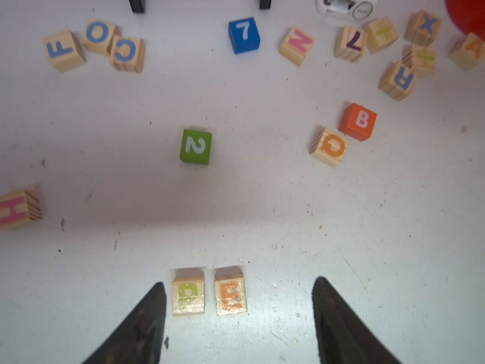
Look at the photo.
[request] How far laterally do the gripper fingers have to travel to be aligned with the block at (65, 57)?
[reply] Best guess: 17.4 centimetres to the left.
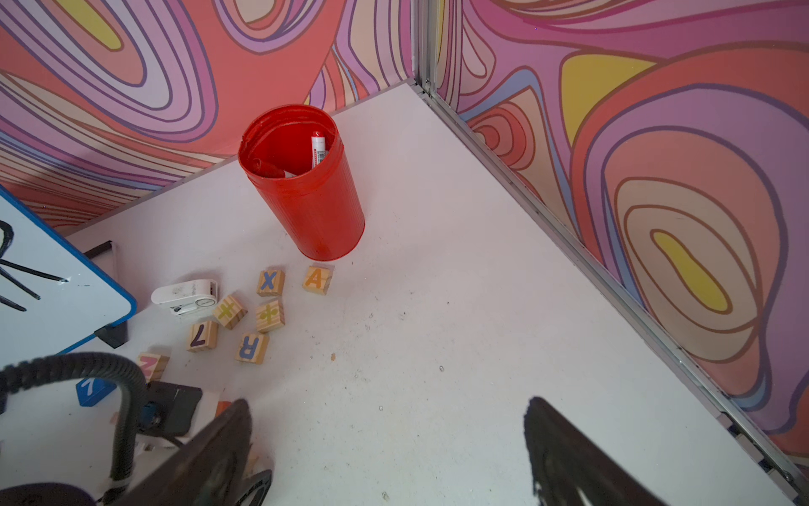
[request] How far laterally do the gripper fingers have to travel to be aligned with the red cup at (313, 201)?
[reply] Best guess: 8.5 centimetres to the left.
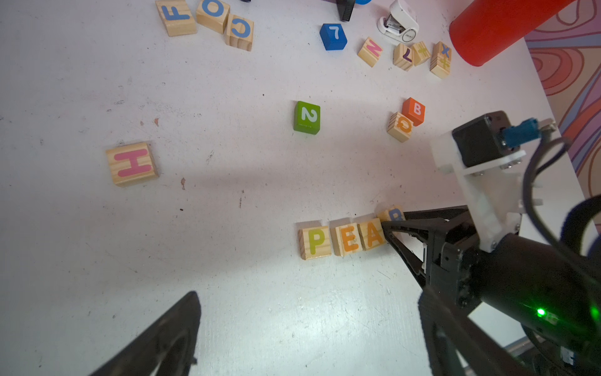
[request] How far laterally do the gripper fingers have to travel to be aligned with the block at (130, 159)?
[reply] Best guess: 14.7 centimetres to the left.
